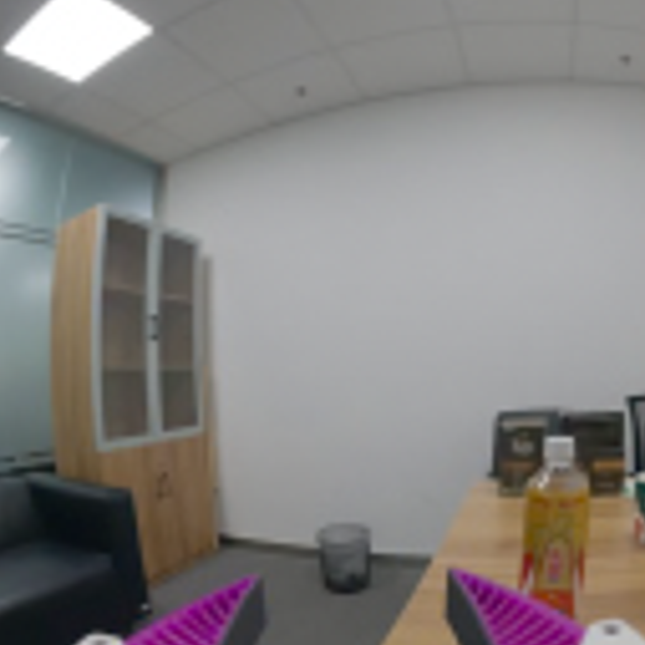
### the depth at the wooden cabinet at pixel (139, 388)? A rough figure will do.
That's 1.97 meters.

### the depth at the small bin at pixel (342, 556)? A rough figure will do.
That's 1.79 meters.

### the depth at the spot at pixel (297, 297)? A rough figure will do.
That's 2.34 meters.

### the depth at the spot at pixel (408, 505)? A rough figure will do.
That's 2.01 meters.

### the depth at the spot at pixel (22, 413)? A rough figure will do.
That's 1.69 meters.

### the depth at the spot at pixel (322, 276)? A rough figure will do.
That's 2.29 meters.

